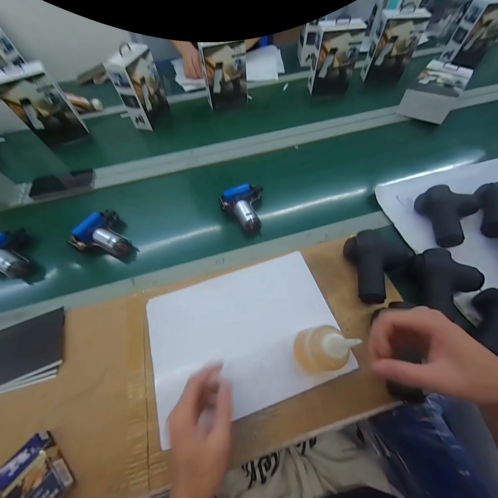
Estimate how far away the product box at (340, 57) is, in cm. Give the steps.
Endpoints: (343, 18), (328, 95)
Actual size ≈ 26.4 cm
Size in pixels = √((343 − 328)² + (95 − 18)²) = 78 px
Focal length ≈ 210 px
Distance from the camera = focal length × actual size / size in pixels = 210 × 26.4 / 78 = 71.1 cm
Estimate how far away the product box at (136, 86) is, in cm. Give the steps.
Endpoints: (115, 52), (153, 129)
Actual size ≈ 26.8 cm
Size in pixels = √((153 − 115)² + (129 − 52)²) = 86 px
Distance from the camera = focal length × actual size / size in pixels = 210 × 26.8 / 86 = 65.4 cm
